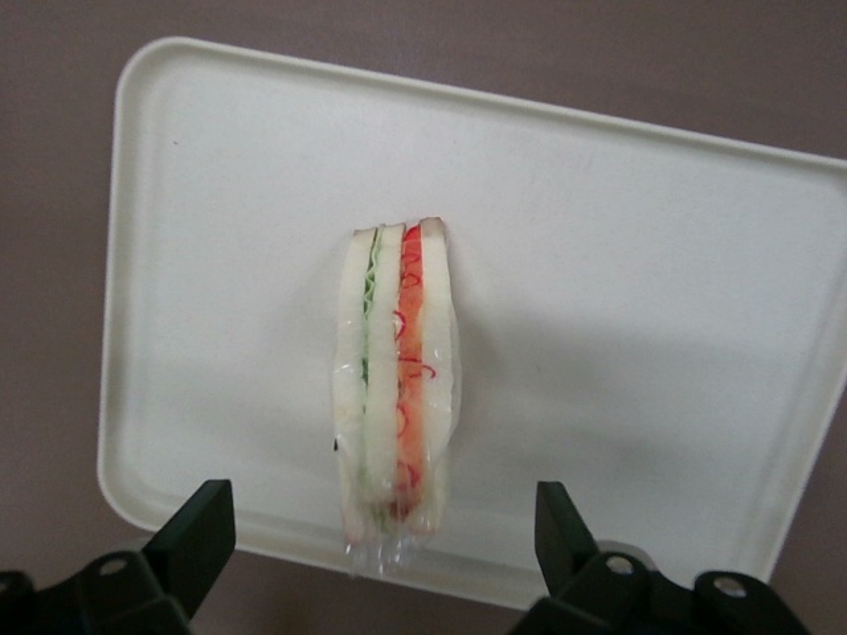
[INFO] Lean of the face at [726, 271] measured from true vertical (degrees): 90 degrees
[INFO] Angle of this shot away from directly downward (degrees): 12 degrees
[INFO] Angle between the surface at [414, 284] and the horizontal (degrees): 49 degrees
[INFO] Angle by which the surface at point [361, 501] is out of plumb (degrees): 70 degrees
